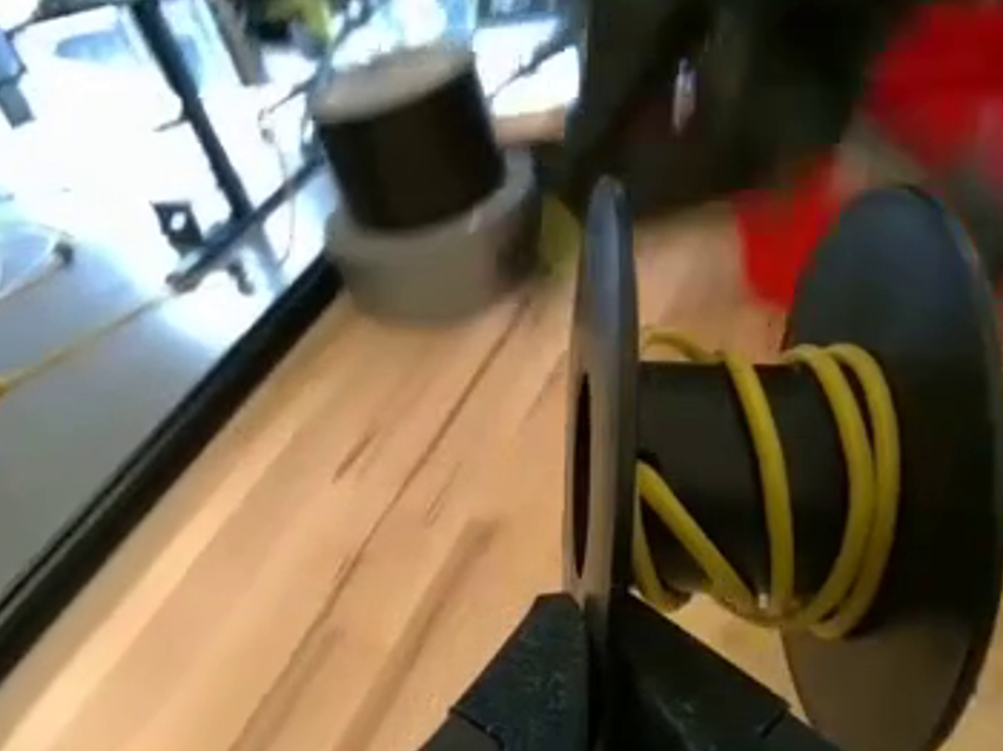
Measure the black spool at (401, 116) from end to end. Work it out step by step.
True span ≈ 9.8 cm
Edge pixels: (382, 59), (437, 222)
Apparent span = √((437 − 382)² + (222 − 59)²) = 172 px
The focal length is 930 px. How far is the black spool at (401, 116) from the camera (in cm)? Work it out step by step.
Distance = focal length × true span ÷ apparent span = 930 × 9.8 ÷ 172 = 53.0 cm
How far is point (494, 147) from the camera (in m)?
0.534
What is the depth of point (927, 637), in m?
0.109
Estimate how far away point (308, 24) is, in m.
2.946
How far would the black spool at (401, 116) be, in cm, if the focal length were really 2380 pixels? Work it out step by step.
Distance = focal length × true span ÷ apparent span = 2380 × 9.8 ÷ 172 = 135.6 cm
